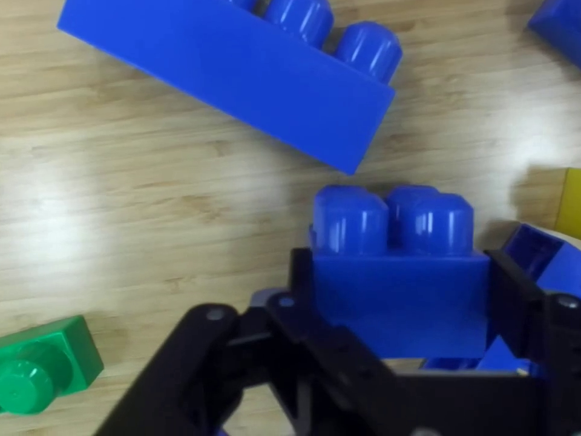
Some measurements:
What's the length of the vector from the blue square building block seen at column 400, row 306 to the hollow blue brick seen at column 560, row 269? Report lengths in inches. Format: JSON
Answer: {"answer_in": 3.3}
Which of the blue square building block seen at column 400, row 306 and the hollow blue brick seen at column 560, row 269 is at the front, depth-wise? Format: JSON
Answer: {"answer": "blue square building block"}
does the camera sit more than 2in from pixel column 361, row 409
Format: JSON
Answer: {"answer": true}
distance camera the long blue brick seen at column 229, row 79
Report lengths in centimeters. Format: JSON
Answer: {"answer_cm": 17.1}
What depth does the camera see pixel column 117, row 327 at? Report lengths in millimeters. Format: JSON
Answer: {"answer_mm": 223}
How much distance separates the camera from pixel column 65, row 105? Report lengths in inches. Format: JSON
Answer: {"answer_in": 8.0}
